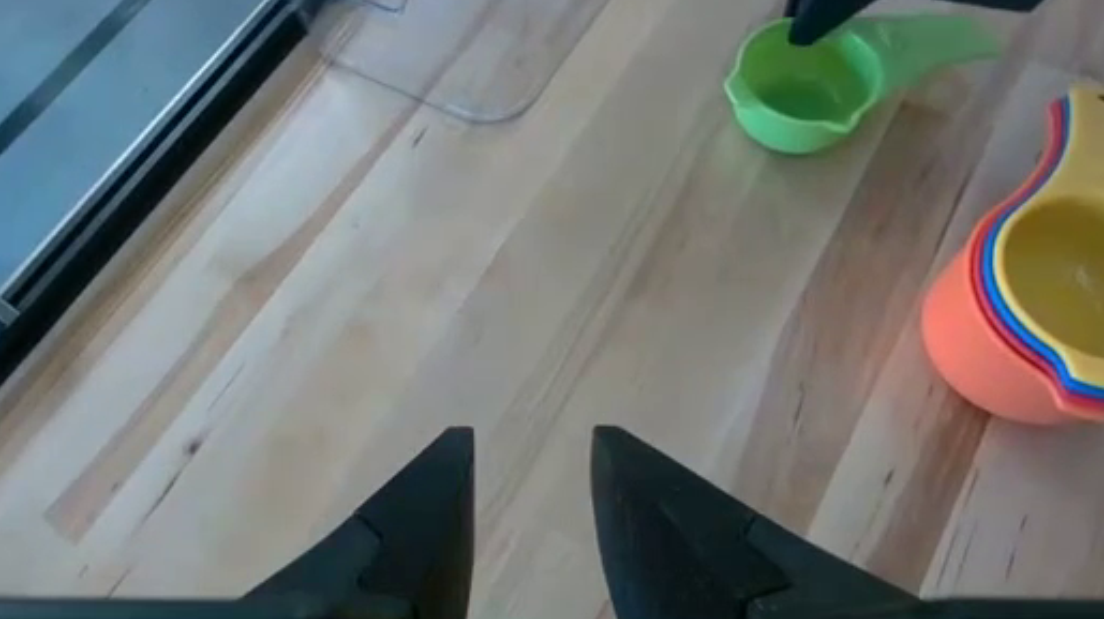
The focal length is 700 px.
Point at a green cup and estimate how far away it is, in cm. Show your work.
Pixel: (804, 91)
Edge pixels: (739, 118), (927, 15)
Size in pixels = sqrt((927 - 739)^2 + (118 - 15)^2) = 214 px
Real size ≈ 10.6 cm
Distance = focal length * real size / size in pixels = 700 * 10.6 / 214 = 34.7 cm
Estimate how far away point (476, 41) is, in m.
0.400
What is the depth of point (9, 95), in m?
1.694
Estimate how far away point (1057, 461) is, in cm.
27.5
